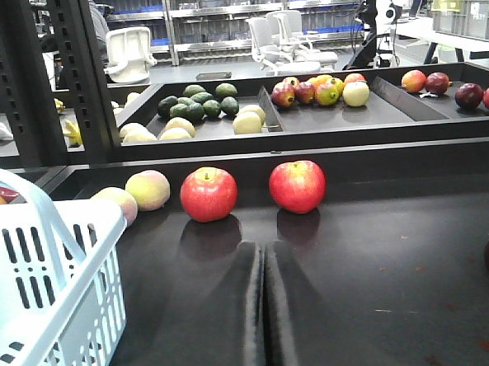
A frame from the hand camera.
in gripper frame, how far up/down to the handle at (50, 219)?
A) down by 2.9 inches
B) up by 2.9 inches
A

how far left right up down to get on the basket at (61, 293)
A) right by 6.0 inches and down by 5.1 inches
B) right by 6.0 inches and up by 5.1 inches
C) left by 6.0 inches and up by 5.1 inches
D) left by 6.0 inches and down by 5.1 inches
D

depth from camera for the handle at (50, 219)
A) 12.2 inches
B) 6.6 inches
A

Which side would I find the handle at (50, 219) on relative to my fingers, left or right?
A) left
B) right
A

